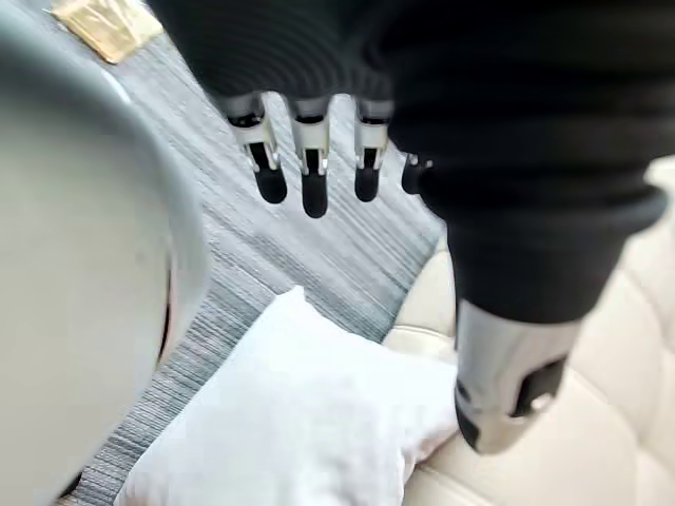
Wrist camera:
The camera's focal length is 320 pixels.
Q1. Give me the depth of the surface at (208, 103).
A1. 61 cm

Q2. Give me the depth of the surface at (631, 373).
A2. 44 cm

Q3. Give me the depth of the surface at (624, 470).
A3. 41 cm

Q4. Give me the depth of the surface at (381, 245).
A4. 74 cm

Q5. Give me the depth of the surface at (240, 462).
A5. 40 cm

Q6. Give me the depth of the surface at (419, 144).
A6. 6 cm

